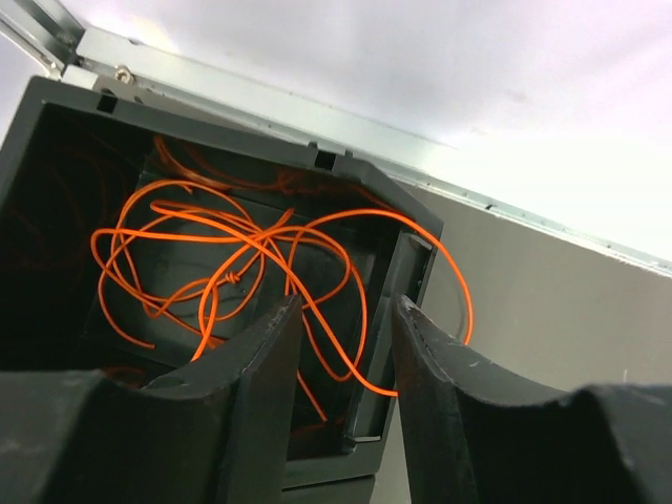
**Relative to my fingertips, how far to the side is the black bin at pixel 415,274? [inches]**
Lining my fingers up with the black bin at pixel 415,274 takes a sideways move of 1.3 inches to the right.

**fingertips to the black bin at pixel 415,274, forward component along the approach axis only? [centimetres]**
The approach-axis offset between the TCP and the black bin at pixel 415,274 is 3.4 centimetres.

